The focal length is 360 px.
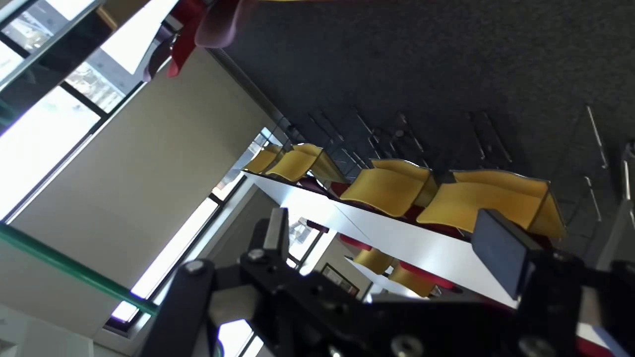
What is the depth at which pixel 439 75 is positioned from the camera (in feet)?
7.055

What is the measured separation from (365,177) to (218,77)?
2848mm

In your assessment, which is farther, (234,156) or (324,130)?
(234,156)

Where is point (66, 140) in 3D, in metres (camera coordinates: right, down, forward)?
(-2.371, -0.373, 3.403)

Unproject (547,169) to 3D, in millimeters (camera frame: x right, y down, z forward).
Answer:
(1406, -66, 2250)

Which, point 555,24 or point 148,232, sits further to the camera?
point 148,232

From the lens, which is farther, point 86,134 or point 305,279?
point 86,134

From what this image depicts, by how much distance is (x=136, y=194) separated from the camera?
368.7cm

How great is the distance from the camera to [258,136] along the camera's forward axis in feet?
14.795

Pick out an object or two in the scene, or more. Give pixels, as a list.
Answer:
- green bar [74,269]

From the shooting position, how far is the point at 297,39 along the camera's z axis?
9.053 feet

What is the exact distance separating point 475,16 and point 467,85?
46.0cm

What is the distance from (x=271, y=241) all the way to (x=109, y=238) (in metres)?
4.051

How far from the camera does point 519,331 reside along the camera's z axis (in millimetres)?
83

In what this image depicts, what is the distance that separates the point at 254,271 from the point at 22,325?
4068 millimetres

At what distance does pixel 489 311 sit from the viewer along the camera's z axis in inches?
3.74

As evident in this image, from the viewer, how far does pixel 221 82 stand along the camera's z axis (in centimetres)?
412.3

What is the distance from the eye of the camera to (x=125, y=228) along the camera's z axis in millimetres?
3660
